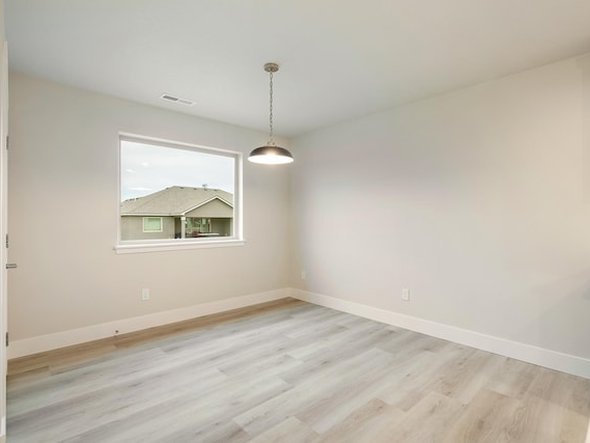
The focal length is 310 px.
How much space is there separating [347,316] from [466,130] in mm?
2646

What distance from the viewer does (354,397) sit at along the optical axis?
228 centimetres

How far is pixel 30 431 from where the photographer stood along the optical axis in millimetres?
1959

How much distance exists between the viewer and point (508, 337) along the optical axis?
9.58 feet

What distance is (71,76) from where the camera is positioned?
303 cm

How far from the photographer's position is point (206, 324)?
388cm

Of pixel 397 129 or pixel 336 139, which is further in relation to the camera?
pixel 336 139

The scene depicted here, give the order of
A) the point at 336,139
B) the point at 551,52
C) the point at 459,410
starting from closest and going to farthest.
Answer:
the point at 459,410 < the point at 551,52 < the point at 336,139

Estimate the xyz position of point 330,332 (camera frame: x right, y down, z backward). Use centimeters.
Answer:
(41, 128, -358)

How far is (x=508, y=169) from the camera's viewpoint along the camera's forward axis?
2.93 meters

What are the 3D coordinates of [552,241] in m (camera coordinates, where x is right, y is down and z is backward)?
(2.26, 0.17, -2.68)

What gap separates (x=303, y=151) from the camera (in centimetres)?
503

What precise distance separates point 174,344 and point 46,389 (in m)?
1.06

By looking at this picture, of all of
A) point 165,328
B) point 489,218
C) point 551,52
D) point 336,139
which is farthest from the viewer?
point 336,139

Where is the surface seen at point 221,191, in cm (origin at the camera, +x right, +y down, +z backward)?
(-109, -45, -465)

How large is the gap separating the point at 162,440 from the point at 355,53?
10.1ft

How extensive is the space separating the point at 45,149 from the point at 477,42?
4.02 meters

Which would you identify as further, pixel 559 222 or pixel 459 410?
pixel 559 222

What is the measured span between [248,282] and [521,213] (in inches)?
139

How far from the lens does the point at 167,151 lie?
4125mm

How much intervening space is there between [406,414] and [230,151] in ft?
12.4

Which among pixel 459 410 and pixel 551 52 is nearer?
pixel 459 410

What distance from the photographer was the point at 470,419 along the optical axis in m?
2.02
